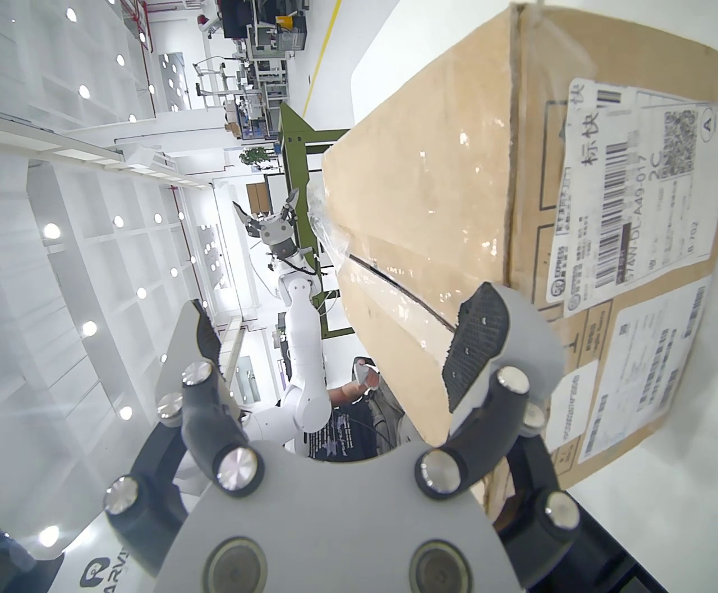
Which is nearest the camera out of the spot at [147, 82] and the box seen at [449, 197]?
The box seen at [449, 197]
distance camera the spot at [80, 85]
13.1 feet
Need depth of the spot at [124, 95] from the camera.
16.1 feet
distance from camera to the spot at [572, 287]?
0.3 feet
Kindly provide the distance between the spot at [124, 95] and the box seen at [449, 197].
24.9 feet
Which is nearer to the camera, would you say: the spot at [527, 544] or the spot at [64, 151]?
The spot at [527, 544]
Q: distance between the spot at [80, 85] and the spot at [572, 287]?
22.7 feet
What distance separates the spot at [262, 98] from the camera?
15.5 feet
